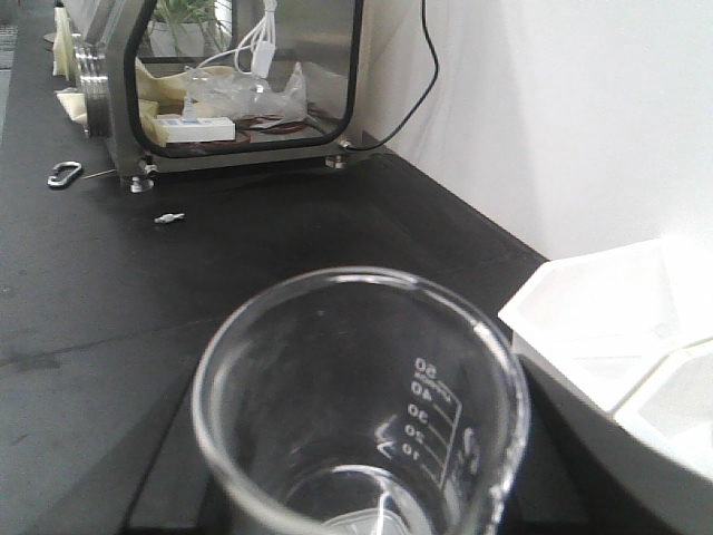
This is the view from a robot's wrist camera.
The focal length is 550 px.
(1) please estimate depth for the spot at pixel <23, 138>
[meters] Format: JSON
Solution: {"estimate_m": 1.118}
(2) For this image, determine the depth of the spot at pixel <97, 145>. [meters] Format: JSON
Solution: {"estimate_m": 1.122}
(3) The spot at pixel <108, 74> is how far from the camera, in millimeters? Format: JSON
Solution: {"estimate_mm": 849}
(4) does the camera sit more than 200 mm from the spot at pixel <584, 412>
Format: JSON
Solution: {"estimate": false}
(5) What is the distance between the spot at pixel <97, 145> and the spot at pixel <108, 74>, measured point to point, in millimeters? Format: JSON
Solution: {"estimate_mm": 315}
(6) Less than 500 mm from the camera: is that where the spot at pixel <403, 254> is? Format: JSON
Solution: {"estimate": false}
